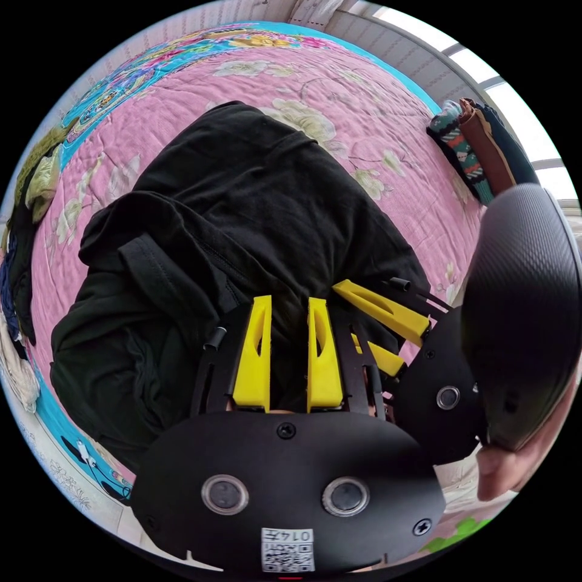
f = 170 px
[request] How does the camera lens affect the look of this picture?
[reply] It gives a round, fisheye view with curved edges and black corners.
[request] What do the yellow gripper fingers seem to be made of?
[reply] Molded or printed plastic
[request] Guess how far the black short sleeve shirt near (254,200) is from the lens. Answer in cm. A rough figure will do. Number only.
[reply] 18
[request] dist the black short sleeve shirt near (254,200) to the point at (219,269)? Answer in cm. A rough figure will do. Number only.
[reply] 9
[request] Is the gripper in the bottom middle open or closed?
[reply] It is open, with a gap between its two fingers.
